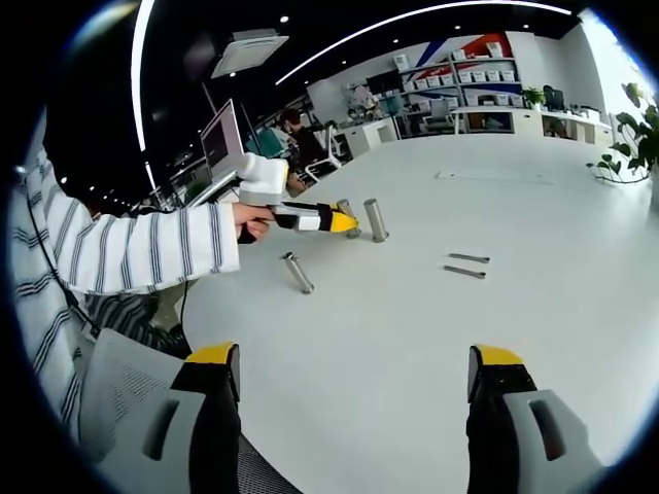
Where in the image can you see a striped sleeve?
[134, 258]

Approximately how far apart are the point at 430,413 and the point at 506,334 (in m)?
0.095

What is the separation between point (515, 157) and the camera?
0.426 m

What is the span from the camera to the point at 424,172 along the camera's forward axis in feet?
1.682

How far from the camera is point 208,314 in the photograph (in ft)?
1.093

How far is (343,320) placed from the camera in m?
0.233

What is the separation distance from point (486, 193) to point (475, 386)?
0.374 meters

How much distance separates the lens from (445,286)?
219 millimetres

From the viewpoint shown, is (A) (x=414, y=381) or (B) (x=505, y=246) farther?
(B) (x=505, y=246)

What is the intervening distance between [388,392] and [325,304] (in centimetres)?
13.7

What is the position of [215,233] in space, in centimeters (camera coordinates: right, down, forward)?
(-17.6, -2.6, 26.4)

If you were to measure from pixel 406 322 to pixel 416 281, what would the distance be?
5.7 cm

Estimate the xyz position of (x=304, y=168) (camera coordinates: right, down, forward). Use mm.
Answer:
(-420, -899, 2203)

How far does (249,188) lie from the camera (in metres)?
0.269

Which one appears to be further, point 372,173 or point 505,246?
point 372,173

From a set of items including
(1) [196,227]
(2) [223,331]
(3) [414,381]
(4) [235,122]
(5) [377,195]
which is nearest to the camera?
(3) [414,381]

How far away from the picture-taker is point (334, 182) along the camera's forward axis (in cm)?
69.8

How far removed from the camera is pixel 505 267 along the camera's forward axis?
20.1 centimetres
